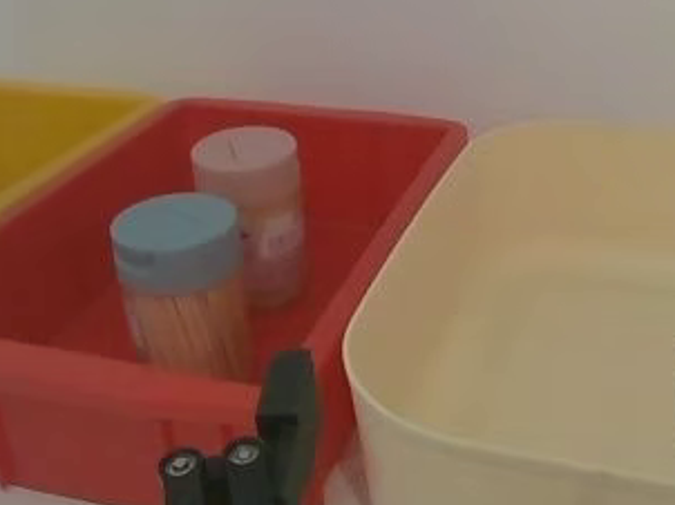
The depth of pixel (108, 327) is 44.8 cm.
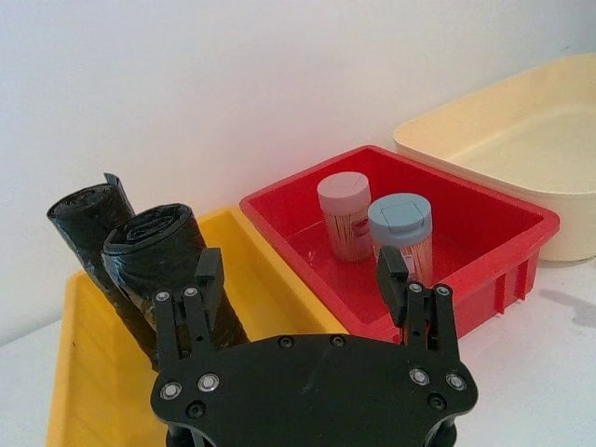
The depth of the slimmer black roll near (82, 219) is 24.6 cm.
